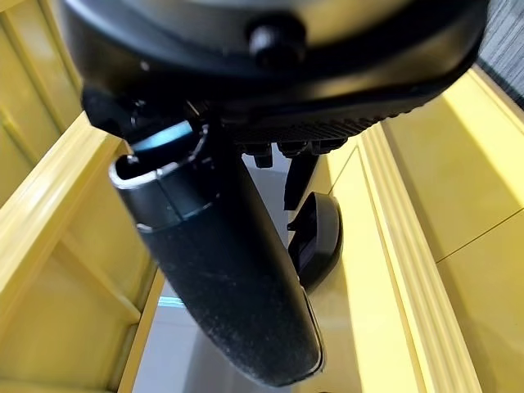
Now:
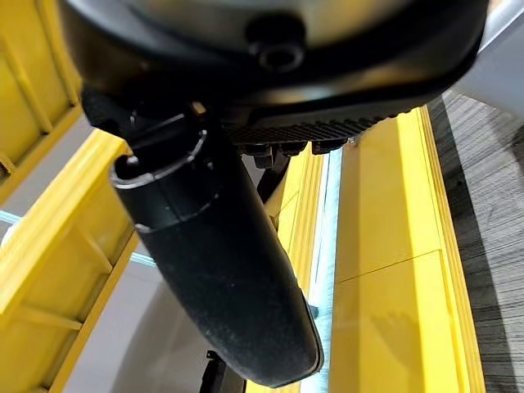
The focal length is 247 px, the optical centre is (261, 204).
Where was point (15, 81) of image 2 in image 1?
[2, 125]
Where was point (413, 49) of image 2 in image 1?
on the gripper
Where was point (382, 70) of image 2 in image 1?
on the gripper
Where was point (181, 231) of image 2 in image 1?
on the gripper
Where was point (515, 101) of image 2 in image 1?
out of view
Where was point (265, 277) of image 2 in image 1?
on the gripper
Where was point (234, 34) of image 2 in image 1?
on the gripper
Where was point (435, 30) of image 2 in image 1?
on the gripper
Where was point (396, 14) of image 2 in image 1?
on the gripper
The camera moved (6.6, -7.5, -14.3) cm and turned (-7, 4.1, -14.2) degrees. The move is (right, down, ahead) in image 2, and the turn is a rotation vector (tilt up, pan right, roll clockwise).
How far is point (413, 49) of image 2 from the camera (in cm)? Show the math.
Same point in image 1: it moves with the camera, so can't triangulate
Depth by eye: about 4.9 cm
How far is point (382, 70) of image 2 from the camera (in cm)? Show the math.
Same point in image 1: it moves with the camera, so can't triangulate
Depth by eye: about 5.2 cm
